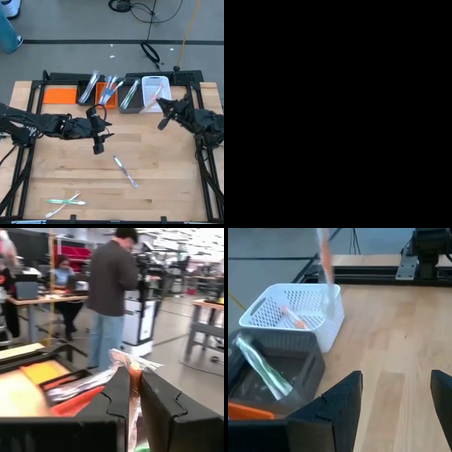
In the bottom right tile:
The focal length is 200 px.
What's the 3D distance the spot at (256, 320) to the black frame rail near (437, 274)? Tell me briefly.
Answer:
Best guess: 46.7 centimeters.
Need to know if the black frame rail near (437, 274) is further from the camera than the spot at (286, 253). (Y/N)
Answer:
N
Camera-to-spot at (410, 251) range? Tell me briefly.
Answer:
60.9 centimeters, roughly.
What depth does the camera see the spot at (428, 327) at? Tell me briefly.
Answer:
Depth: 42.7 centimeters.
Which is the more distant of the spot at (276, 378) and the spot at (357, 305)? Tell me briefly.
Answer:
Probably the spot at (357, 305).
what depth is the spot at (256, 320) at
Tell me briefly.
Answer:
49.4 centimeters.
